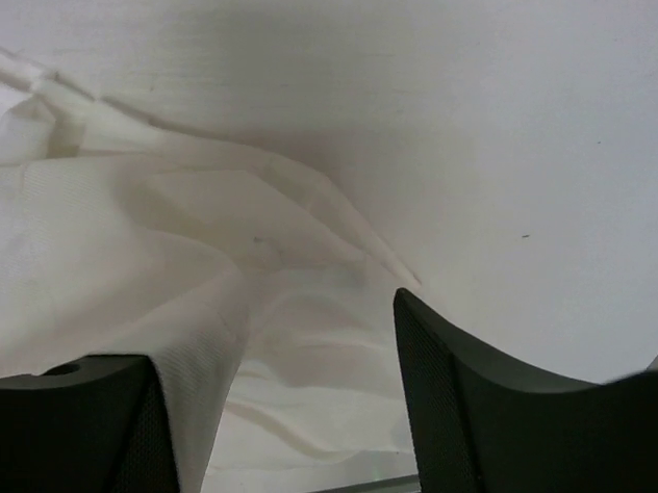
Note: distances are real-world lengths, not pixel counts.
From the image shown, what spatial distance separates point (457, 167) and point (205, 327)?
14.9 cm

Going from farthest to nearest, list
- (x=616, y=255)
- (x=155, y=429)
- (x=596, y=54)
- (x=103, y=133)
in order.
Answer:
1. (x=616, y=255)
2. (x=596, y=54)
3. (x=103, y=133)
4. (x=155, y=429)

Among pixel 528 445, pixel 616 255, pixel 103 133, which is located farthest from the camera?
pixel 616 255

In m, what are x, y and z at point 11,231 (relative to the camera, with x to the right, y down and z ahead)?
(-0.136, -0.007, 0.174)

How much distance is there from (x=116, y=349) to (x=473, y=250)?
8.06 inches

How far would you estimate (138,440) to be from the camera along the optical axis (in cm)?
7.7

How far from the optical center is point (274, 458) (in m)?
0.313

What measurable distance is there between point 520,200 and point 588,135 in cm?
4.6

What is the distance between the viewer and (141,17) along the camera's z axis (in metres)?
0.143

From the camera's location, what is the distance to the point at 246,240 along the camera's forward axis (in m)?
0.197

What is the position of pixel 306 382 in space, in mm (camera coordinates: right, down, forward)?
(-14, 87, 261)

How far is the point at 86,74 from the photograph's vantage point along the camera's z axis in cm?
14.9

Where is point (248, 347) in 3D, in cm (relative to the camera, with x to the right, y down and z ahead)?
(-4.6, 5.8, 23.1)

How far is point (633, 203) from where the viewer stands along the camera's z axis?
0.808 ft

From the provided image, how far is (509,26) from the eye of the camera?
6.68 inches

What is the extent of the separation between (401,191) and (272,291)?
0.279ft

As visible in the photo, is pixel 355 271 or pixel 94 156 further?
pixel 355 271

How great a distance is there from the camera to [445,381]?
87 millimetres

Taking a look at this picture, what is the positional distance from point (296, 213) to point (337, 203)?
0.85 inches

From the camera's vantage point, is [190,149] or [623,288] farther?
[623,288]

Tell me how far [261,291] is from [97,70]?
121 millimetres

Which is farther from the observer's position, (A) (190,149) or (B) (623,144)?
(B) (623,144)

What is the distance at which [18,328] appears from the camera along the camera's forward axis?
200 millimetres
